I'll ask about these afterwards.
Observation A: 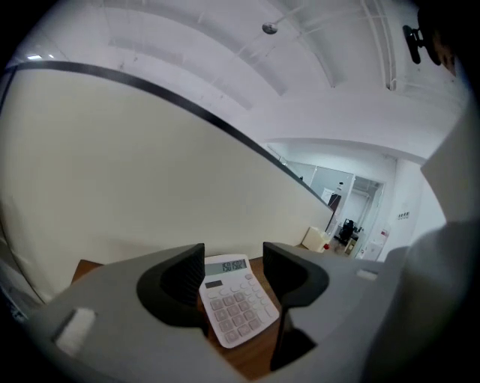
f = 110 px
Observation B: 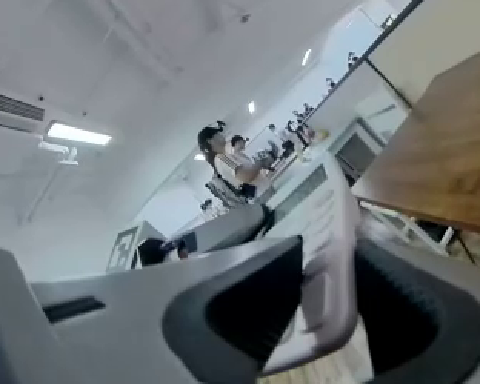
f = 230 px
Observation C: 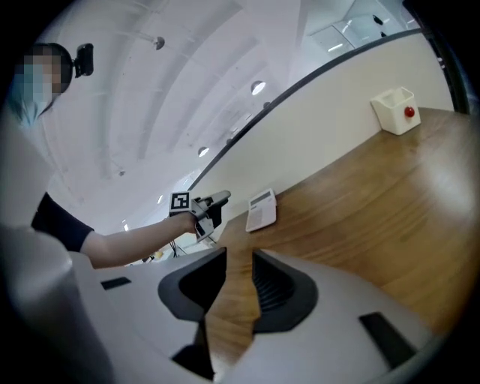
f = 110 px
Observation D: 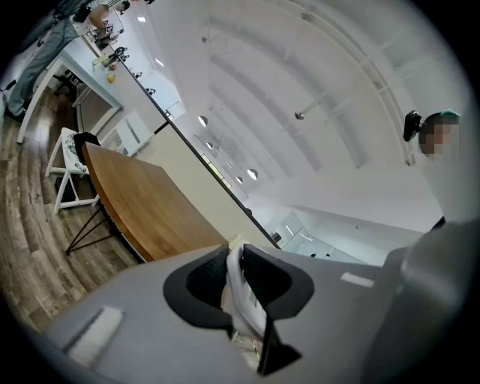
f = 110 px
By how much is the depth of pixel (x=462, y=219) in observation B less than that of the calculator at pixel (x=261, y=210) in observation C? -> 15.7 centimetres
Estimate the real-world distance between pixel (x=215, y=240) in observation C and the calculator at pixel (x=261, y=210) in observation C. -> 51.5 centimetres
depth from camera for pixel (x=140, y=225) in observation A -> 12.7 centimetres
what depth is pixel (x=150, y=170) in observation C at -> 354.7 centimetres
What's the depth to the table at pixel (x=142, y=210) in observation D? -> 30.5 centimetres
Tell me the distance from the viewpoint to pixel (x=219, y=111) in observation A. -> 373.8 centimetres
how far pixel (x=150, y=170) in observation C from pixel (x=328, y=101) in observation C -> 497.7 centimetres
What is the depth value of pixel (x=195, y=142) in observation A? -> 14.1 centimetres
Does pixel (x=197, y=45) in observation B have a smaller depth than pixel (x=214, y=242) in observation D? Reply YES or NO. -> NO
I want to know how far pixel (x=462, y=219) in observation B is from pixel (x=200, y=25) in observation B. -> 458.4 centimetres
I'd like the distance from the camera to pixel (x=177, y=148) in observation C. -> 440.5 centimetres
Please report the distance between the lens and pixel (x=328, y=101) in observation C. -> 23.4 centimetres
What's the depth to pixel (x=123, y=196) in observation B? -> 540.7 centimetres
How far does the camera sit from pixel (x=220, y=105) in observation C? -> 382.6 centimetres
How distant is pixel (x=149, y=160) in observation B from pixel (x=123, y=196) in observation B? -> 104.3 centimetres
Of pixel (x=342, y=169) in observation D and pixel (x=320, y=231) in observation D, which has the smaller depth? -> pixel (x=342, y=169) in observation D
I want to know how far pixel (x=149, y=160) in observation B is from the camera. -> 511.3 centimetres
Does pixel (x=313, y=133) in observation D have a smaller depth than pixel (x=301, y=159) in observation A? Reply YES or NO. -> YES
